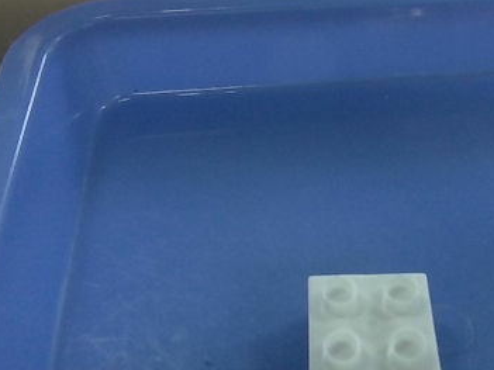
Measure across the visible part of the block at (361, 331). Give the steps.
True size ≈ 3.1 cm
Edge pixels: (310, 331), (434, 331)
Size in pixels = 434 - 310 = 124 px
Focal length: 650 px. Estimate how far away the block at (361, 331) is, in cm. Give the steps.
Distance from the camera = focal length * true size / size in pixels = 650 * 3.1 / 124 = 16.2 cm
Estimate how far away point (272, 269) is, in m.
0.202
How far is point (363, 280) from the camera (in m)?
0.171
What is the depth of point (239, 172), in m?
0.229
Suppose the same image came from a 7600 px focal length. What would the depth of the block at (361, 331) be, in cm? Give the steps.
Distance from the camera = focal length * true size / size in pixels = 7600 * 3.1 / 124 = 190.0 cm
